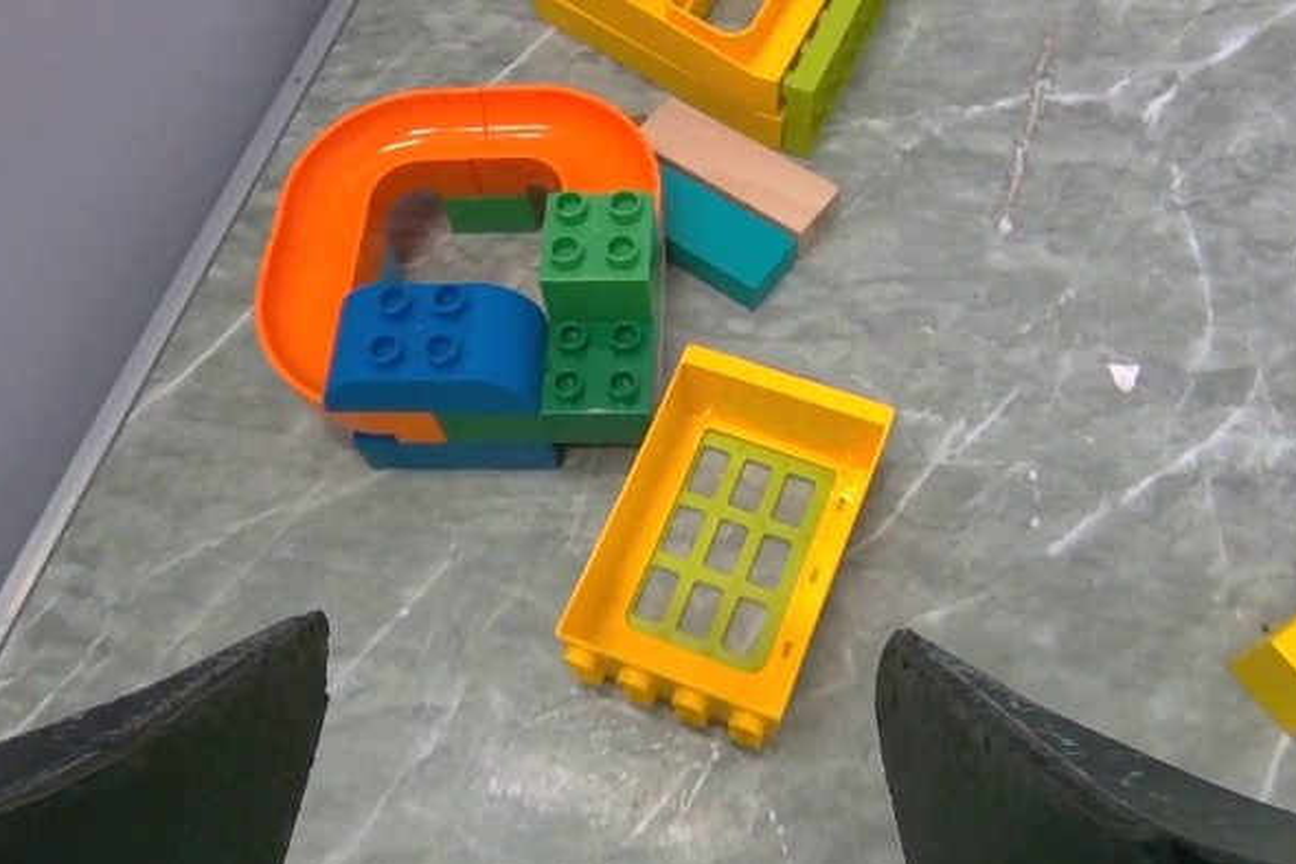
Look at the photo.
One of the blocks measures 3.6 cm across.
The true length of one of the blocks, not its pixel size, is 5.9 cm.
